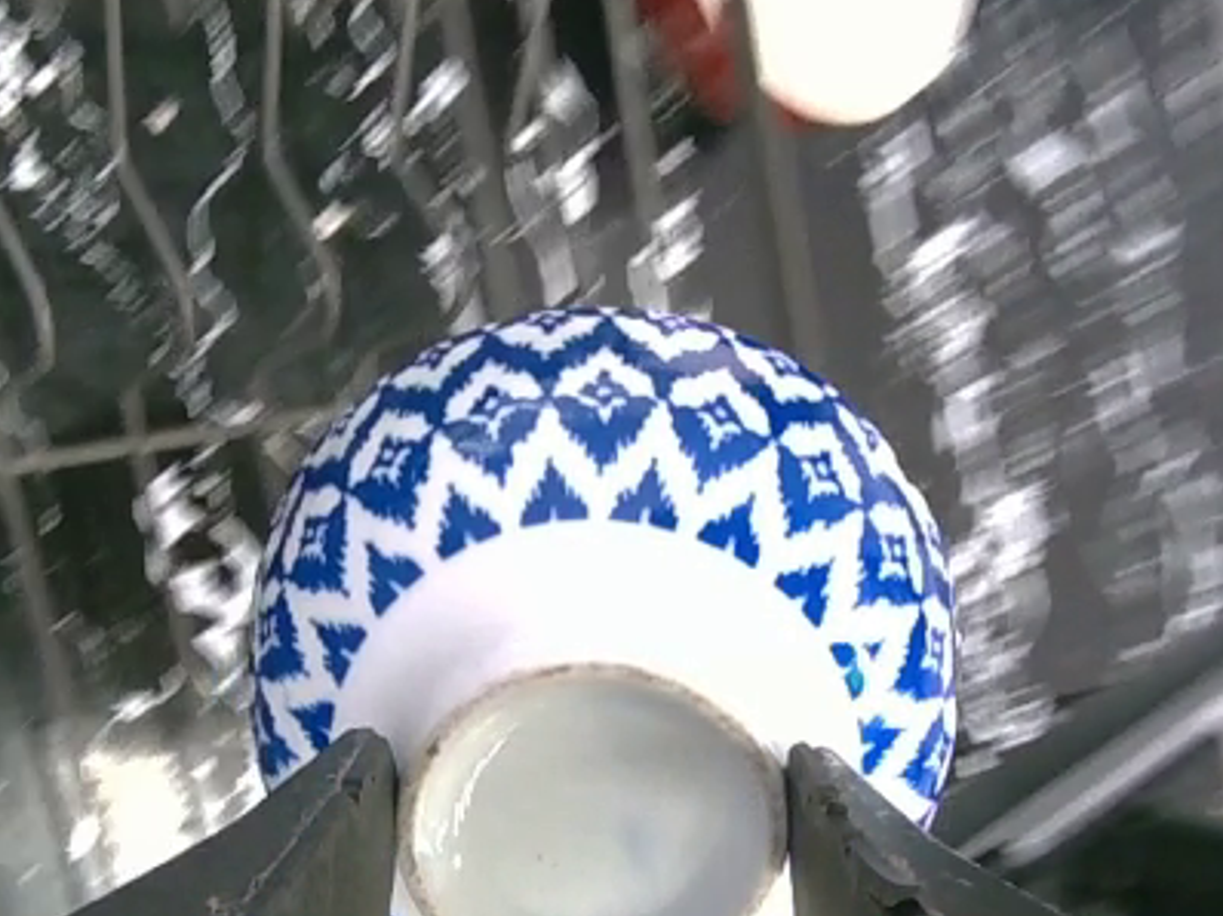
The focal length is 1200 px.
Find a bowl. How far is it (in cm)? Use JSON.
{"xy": [609, 517], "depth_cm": 14.7}
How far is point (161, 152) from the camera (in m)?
0.303
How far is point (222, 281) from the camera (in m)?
0.313
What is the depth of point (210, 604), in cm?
31.5
